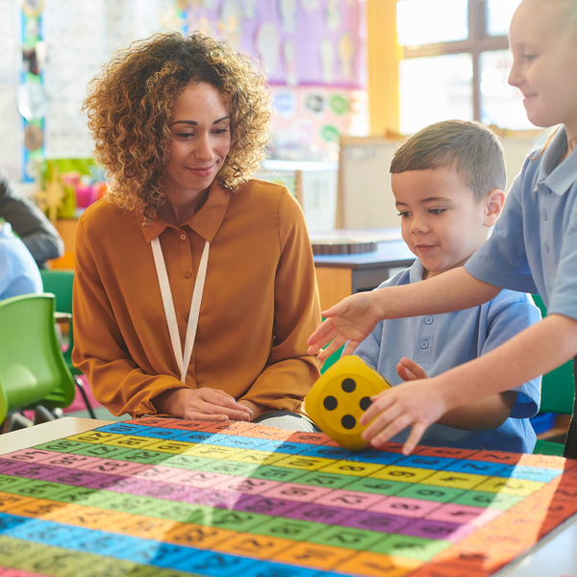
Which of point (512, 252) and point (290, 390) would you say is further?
point (290, 390)

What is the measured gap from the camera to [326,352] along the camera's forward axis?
1.14 meters

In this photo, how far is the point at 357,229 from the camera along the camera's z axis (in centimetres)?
405

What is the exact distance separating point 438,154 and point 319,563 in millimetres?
873

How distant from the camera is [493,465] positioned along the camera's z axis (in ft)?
2.85

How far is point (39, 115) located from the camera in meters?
5.93

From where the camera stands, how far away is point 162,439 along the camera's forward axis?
1049 mm

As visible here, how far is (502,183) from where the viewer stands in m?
1.39

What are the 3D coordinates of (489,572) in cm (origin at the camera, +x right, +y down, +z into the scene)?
(17, 24, 60)

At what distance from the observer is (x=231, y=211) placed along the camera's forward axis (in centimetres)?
153

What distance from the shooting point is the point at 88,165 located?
601 centimetres

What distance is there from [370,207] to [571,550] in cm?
381

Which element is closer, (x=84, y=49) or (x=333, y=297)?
(x=333, y=297)

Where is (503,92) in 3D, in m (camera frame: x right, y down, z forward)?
(2.32, -2.11, 7.77)

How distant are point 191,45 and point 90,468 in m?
0.98

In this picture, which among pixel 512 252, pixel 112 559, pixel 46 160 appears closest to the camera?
pixel 112 559

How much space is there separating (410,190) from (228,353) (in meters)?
0.50

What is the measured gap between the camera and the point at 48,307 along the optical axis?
249cm

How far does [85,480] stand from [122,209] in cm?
77

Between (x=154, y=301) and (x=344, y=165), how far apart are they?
10.4ft

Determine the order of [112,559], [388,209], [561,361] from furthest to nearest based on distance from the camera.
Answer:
1. [388,209]
2. [561,361]
3. [112,559]

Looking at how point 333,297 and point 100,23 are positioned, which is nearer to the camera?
point 333,297

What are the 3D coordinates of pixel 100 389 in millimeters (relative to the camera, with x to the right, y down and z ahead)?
(-376, 203, 1440)
